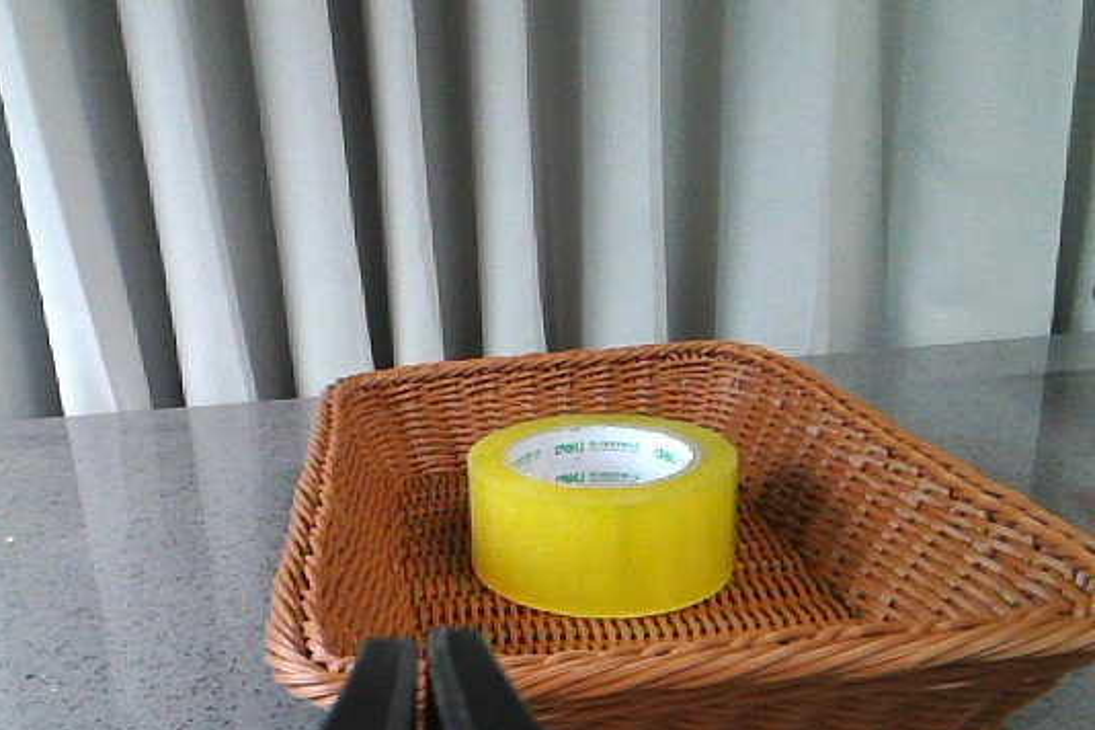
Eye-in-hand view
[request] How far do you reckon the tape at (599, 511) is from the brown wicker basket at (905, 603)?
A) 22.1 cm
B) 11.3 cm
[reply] B)
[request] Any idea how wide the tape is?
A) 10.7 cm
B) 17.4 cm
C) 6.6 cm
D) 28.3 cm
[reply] A)
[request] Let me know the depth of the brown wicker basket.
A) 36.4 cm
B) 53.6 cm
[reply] A)
